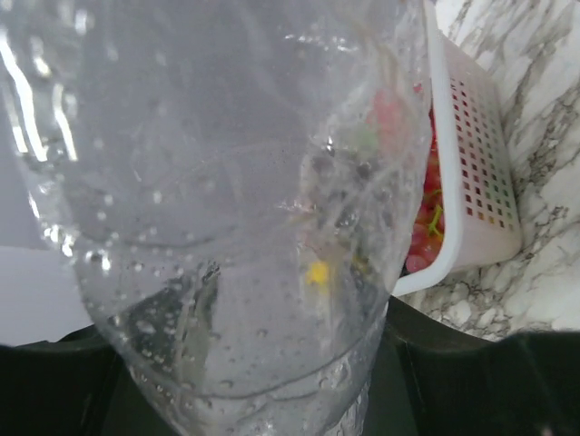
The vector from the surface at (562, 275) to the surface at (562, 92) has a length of 15 cm.
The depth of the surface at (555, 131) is 28 cm.
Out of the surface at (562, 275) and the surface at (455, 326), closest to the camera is the surface at (562, 275).
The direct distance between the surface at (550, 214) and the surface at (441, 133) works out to 11 cm.
